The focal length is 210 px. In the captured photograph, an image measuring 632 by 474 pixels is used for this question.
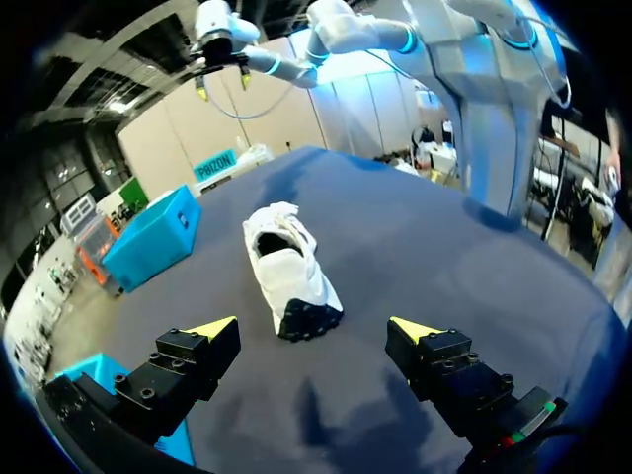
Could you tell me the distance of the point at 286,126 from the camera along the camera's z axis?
2.049 meters

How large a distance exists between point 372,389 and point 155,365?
7.91 inches

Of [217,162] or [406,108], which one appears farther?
[406,108]

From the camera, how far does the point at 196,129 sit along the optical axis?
1863 millimetres

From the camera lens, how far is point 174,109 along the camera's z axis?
1.632 m

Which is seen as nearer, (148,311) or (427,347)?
(427,347)

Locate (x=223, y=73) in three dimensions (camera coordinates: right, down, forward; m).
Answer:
(-0.976, -1.816, 1.542)

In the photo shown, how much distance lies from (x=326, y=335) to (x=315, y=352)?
0.085 ft

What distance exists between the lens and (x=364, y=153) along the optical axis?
2.481 meters

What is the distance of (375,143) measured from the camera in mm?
2432

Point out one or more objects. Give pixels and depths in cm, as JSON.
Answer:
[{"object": "sneaker", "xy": [289, 261], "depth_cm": 18.9}]

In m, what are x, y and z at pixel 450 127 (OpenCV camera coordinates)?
(1.620, -1.355, 1.813)

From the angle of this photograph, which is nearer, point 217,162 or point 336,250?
point 336,250

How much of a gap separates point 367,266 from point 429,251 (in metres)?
0.103

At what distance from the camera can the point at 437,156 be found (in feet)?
6.460

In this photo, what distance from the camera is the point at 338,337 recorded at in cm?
23.5

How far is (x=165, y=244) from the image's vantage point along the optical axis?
18.46 inches

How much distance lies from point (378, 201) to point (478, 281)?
28.1 centimetres
